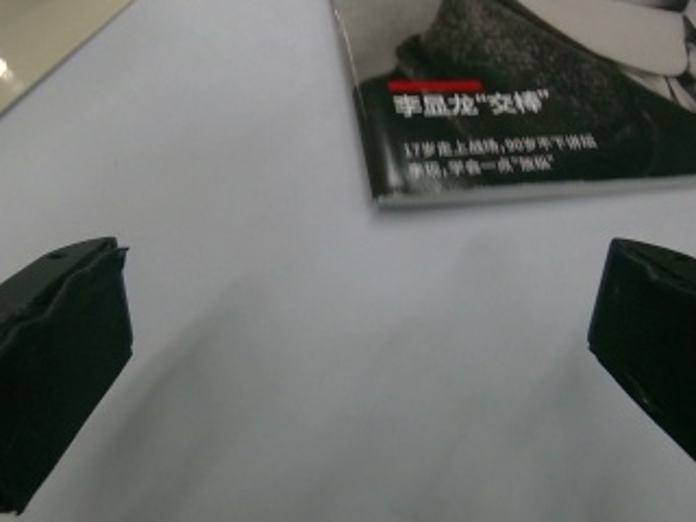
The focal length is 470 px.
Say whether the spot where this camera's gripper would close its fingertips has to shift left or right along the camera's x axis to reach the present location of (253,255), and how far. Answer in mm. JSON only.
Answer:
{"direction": "left", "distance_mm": 32}

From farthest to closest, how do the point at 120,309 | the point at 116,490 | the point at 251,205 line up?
the point at 251,205, the point at 116,490, the point at 120,309

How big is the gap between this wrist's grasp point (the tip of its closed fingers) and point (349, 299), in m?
0.017

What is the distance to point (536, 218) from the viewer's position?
140 millimetres

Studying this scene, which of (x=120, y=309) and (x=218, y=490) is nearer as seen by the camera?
(x=120, y=309)

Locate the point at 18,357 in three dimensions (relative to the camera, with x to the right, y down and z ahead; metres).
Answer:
(-0.043, 0.012, 0.059)

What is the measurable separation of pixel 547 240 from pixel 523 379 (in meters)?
0.042

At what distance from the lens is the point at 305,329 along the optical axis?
12.2 centimetres

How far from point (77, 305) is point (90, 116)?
0.323 ft

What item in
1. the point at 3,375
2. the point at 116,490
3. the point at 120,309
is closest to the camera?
the point at 3,375

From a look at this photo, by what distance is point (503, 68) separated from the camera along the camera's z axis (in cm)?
16.1

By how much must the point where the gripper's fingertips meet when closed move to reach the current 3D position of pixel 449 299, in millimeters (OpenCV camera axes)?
(21, 8, 16)

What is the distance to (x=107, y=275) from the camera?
0.079 metres

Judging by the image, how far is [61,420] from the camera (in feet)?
0.224

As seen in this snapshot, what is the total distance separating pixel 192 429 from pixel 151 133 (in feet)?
0.293

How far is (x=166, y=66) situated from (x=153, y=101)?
15 mm

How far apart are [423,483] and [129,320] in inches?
2.91

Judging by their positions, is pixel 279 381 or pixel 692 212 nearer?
pixel 279 381

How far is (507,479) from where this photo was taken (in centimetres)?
11.1

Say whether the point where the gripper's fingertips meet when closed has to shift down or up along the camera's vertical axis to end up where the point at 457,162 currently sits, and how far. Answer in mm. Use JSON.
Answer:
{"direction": "up", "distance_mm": 32}

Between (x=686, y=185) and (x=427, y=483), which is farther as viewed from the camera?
(x=686, y=185)

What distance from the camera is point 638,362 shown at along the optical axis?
0.082m

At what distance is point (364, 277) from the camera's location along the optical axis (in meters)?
0.129

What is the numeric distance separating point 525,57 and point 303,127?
82mm

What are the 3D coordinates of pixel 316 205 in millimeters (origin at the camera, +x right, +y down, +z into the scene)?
(-9, -16, 137)

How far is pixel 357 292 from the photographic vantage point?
5.00 inches

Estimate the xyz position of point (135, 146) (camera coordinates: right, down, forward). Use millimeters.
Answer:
(-65, -35, 141)
